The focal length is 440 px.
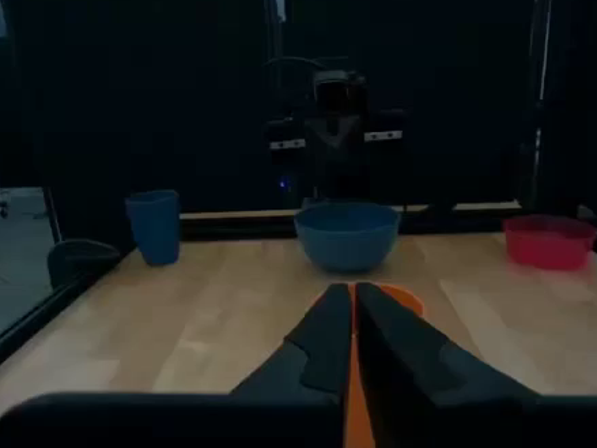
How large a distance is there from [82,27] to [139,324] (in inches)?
23.37

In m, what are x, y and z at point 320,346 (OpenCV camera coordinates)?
(0.004, 0.020, 0.072)

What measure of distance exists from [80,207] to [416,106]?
65.3 centimetres

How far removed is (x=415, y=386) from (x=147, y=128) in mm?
842

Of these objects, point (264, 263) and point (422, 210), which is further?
point (422, 210)

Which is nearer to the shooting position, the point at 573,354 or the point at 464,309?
the point at 573,354

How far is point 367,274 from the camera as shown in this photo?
588 millimetres

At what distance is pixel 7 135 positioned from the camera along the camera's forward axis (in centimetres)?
354.5

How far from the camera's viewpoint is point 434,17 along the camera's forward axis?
745mm

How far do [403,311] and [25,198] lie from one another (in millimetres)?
4761

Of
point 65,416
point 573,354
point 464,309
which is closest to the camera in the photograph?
point 65,416

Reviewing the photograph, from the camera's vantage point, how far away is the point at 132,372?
409 millimetres

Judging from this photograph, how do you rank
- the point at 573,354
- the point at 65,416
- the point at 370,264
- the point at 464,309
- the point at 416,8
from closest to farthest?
the point at 65,416, the point at 573,354, the point at 464,309, the point at 370,264, the point at 416,8

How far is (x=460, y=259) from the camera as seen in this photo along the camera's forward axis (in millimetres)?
617

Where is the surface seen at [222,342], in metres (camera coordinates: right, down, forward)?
(-0.077, 0.121, 0.450)

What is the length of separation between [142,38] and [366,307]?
33.15 inches

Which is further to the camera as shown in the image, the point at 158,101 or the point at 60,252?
the point at 158,101

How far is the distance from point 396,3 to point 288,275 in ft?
1.639

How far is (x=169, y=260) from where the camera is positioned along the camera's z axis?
0.672 m

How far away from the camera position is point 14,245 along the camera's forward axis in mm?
3232

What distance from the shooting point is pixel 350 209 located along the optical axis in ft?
2.169

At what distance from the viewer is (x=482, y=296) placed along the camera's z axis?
0.511 metres

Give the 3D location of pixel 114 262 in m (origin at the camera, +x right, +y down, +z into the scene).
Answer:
(-0.282, 0.059, 0.680)
